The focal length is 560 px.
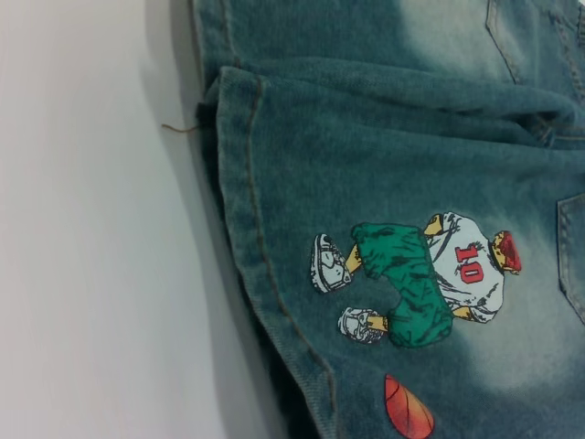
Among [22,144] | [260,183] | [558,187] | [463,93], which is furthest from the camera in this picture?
[558,187]

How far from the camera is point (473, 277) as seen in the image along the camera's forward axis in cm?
28.0

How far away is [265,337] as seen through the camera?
7.70 inches

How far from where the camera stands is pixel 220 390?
18.0 centimetres

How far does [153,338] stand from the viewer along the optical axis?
0.561 feet

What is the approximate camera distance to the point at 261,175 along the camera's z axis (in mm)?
208

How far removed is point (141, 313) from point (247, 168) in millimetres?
65

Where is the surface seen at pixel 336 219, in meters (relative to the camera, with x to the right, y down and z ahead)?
(0.021, -0.001, 0.228)

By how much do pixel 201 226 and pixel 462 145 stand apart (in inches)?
6.01

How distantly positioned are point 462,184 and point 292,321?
0.479 ft

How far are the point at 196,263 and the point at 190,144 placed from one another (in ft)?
0.145

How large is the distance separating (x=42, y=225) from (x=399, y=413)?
0.465 ft

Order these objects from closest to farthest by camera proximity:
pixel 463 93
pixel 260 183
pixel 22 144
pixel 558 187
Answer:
pixel 22 144
pixel 260 183
pixel 463 93
pixel 558 187

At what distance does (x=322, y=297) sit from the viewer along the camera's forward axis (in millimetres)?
209

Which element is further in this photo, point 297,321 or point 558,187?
point 558,187

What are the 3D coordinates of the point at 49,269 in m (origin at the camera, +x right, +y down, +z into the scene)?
(-0.067, 0.013, 0.158)

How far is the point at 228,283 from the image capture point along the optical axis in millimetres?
193

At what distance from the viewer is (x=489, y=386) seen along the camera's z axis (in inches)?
10.06

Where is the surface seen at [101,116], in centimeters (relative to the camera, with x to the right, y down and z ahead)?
(-6.0, -3.5, 18.3)

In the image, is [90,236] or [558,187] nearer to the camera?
[90,236]

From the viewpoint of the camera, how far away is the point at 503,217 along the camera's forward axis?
31.6cm

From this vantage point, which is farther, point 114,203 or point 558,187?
point 558,187

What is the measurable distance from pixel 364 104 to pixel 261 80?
0.062 metres
